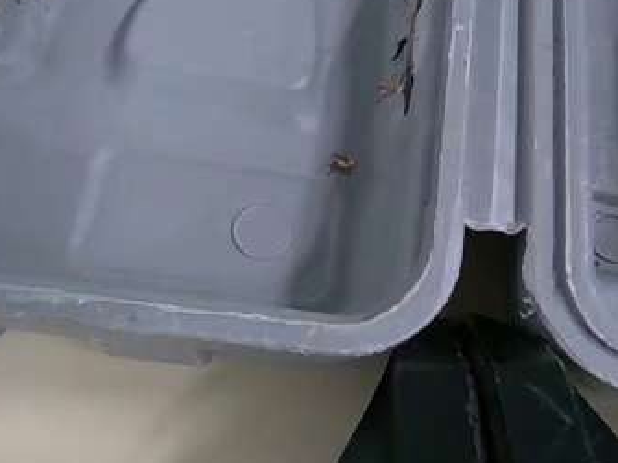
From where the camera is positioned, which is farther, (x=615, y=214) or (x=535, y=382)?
(x=615, y=214)

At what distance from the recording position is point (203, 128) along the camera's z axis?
0.108 m

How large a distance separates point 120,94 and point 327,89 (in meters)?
0.030

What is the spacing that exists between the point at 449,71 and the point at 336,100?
29 millimetres

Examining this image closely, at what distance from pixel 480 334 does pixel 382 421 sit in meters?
0.014

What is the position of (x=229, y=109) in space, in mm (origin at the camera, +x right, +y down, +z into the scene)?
(-11, -18, 109)

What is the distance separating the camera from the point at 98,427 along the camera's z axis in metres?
0.097

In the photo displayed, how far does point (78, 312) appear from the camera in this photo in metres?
0.076

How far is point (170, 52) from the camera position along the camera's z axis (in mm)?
112

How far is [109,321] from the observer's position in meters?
0.076

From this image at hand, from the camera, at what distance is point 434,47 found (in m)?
0.090

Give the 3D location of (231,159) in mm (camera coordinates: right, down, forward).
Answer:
(-11, -10, 106)

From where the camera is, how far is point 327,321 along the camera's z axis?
0.072 m

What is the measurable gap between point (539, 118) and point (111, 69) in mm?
63

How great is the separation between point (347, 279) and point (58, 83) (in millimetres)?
51

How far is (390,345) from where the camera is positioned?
7.2cm

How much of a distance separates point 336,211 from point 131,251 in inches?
1.11

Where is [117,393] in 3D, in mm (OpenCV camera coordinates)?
(-25, 21, 97)

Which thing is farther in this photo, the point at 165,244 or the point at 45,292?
the point at 165,244

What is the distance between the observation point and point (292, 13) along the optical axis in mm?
116

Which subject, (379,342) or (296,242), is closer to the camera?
(379,342)
